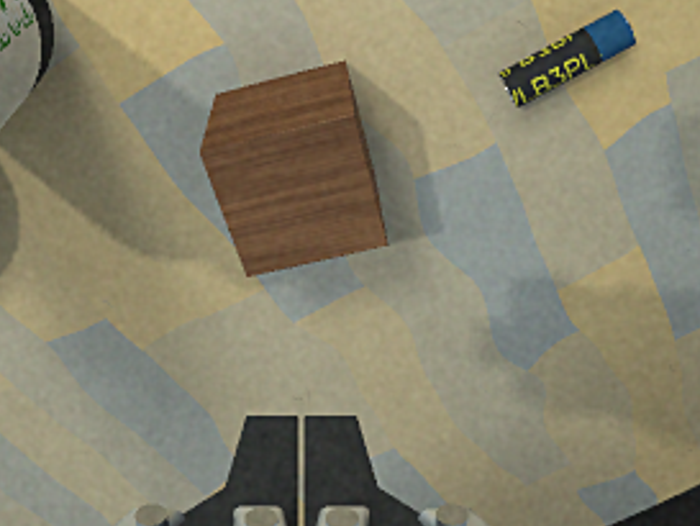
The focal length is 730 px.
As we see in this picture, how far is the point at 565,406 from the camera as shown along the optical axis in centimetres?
35.8

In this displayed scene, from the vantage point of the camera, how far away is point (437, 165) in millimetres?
275

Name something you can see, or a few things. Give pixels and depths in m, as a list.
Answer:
- cube (293, 170): 0.219 m
- battery (567, 57): 0.238 m

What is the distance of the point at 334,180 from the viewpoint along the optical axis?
0.728ft

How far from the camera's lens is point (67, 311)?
1.004ft

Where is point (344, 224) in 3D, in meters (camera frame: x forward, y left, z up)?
(0.231, 0.002, 0.012)

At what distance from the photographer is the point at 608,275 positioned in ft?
1.02

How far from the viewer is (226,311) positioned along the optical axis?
310 millimetres

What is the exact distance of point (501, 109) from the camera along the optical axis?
0.26 m

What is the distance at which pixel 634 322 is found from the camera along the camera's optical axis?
328 mm

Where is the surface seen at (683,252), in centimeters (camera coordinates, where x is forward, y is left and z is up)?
(30.7, -15.1, 0.3)
